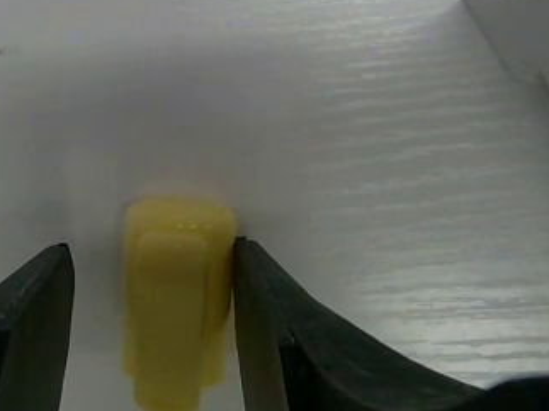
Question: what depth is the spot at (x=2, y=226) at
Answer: 0.148 m

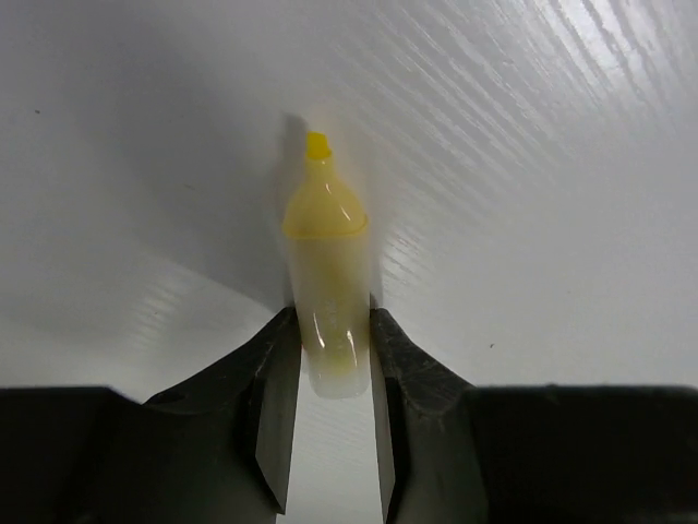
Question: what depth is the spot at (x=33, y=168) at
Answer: 0.106 m

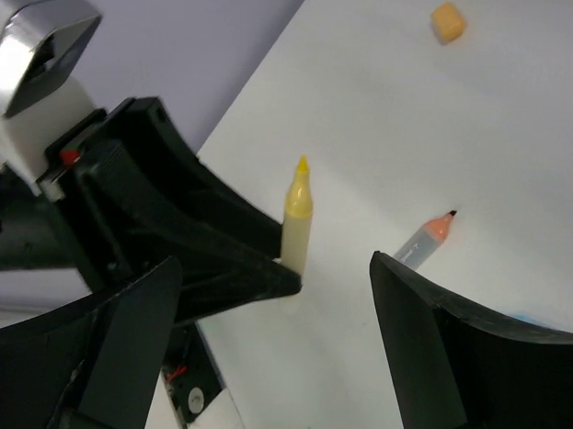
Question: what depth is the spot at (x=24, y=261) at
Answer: 0.182 m

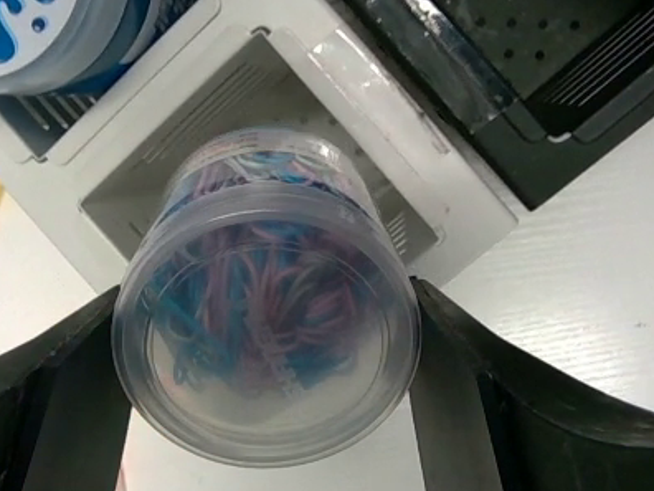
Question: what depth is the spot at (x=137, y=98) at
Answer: 0.178 m

